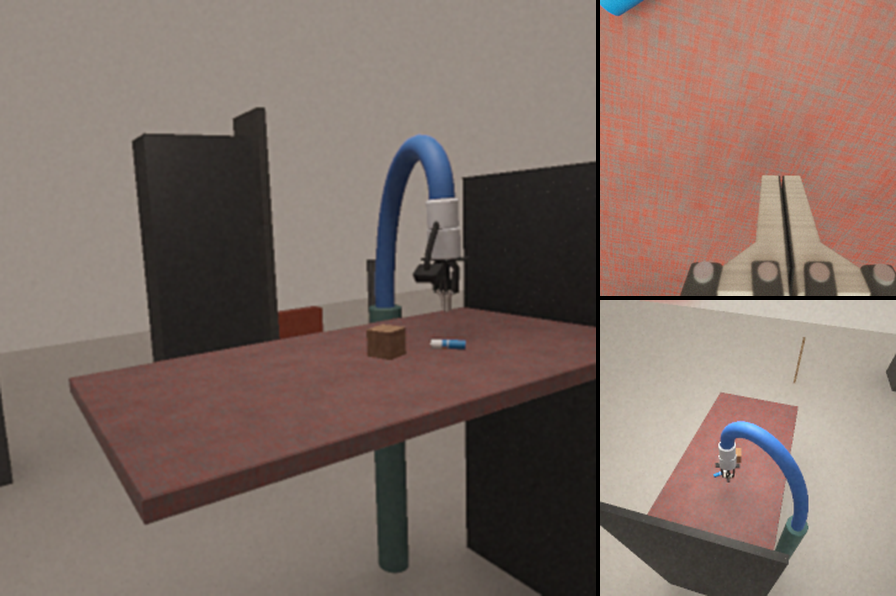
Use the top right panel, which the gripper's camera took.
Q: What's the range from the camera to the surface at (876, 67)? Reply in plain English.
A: The distance between the lens and the surface at (876, 67) is 136 millimeters.
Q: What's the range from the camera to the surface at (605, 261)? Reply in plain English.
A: The distance between the lens and the surface at (605, 261) is 244 millimeters.
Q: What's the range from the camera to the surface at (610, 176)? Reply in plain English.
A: The distance between the lens and the surface at (610, 176) is 186 millimeters.
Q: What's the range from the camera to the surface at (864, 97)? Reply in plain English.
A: The distance between the lens and the surface at (864, 97) is 145 millimeters.
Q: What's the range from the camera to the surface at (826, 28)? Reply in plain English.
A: The distance between the lens and the surface at (826, 28) is 126 millimeters.
